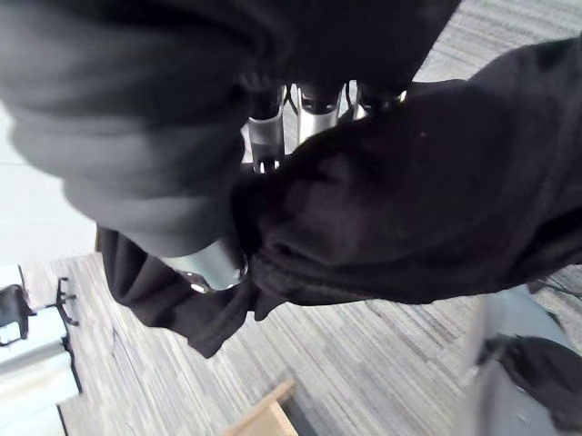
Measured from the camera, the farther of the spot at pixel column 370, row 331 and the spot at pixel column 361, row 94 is the spot at pixel column 370, row 331.
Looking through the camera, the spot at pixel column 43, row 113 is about 0.060m away.
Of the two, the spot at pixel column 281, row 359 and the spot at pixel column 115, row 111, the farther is the spot at pixel column 281, row 359.
